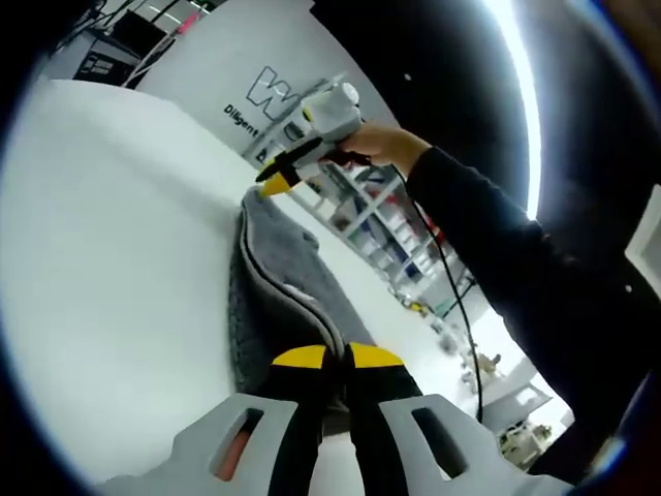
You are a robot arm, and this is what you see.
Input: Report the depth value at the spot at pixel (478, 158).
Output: I'd say 247.5 cm.
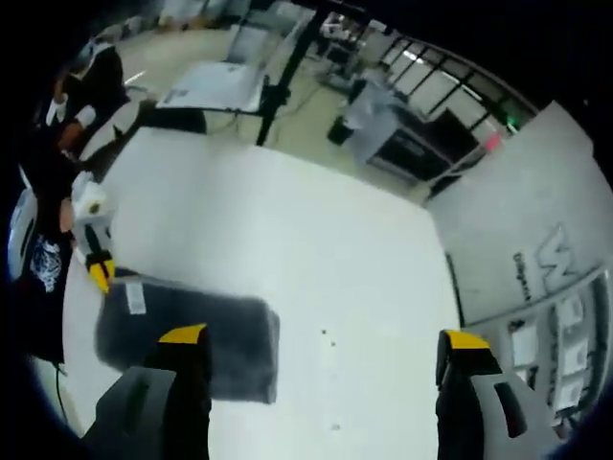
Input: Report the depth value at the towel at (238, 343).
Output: I'd say 27.0 cm.
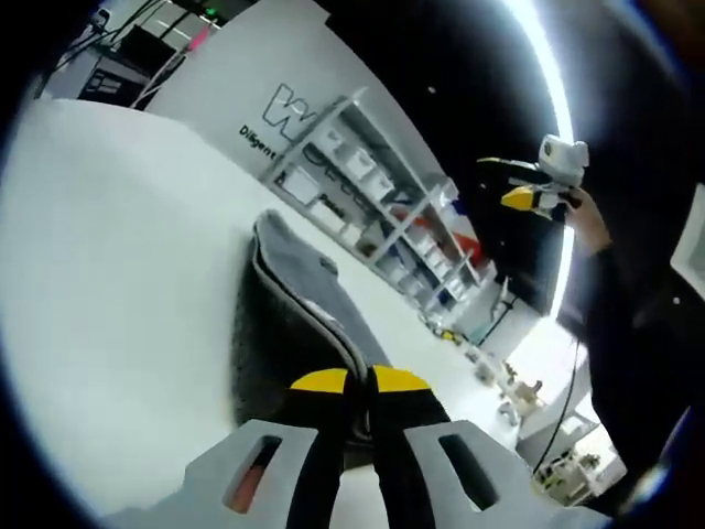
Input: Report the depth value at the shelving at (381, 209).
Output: I'd say 253.1 cm.
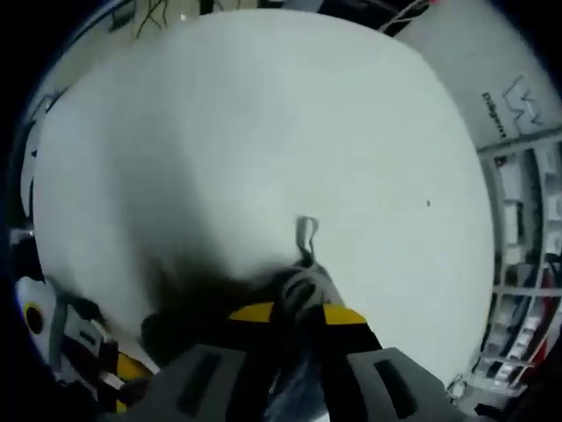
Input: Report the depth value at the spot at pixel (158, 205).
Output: I'd say 13.2 cm.
